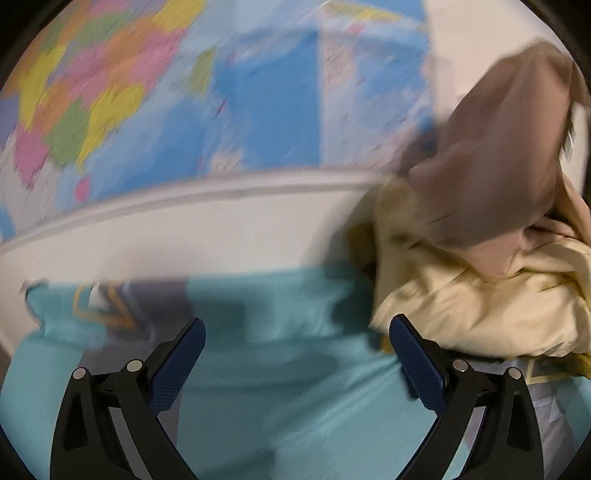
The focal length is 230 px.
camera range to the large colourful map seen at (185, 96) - 15.9 centimetres.
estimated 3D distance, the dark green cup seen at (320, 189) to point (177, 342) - No dark green cup in this image.
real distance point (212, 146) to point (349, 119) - 13.9 centimetres.
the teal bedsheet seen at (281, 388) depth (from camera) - 19.4 centimetres.
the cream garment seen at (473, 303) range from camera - 14.5 centimetres.
